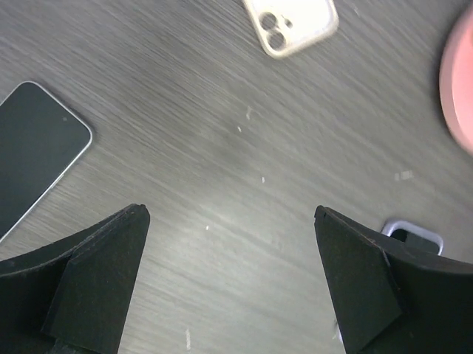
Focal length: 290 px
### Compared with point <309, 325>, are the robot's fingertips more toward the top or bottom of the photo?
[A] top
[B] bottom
A

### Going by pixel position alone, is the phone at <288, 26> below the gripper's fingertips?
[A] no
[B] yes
A

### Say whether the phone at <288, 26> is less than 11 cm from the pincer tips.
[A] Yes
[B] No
B

